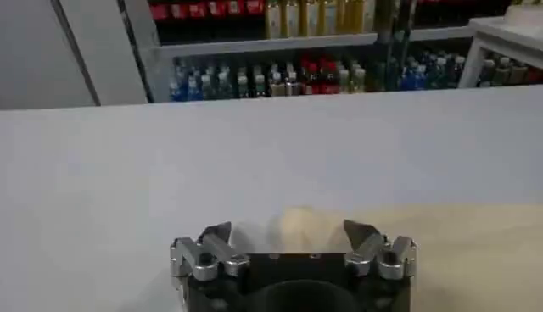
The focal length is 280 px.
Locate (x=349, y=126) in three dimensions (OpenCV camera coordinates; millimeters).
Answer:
(101, -43, 364)

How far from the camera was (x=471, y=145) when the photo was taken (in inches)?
12.50

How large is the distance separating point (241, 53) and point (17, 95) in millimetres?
1529

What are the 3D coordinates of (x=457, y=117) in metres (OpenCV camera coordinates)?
(0.248, -0.057, 0.372)

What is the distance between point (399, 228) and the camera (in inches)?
8.89

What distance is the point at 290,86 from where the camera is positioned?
3.886 feet

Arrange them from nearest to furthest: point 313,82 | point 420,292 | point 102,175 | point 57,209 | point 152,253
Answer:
point 420,292 → point 152,253 → point 57,209 → point 102,175 → point 313,82

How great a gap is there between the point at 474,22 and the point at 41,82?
2.245 metres

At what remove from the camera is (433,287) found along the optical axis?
18.3 cm

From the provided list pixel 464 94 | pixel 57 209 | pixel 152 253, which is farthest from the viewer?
pixel 464 94

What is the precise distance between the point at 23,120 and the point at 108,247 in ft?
1.134

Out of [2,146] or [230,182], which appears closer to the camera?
[230,182]

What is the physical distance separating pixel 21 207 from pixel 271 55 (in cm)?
122.2

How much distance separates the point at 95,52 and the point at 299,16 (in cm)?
128.9

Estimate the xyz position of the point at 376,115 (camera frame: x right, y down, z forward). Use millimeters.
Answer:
(144, -61, 386)

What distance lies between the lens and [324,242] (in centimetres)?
21.8

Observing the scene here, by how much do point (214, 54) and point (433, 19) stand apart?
3.098ft

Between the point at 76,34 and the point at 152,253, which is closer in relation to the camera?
the point at 152,253

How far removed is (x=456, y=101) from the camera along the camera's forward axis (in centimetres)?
41.2

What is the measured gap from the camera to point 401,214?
0.238 m

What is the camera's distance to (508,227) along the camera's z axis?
0.725ft

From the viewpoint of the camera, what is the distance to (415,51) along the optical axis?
4.285 feet

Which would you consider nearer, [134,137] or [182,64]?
[134,137]
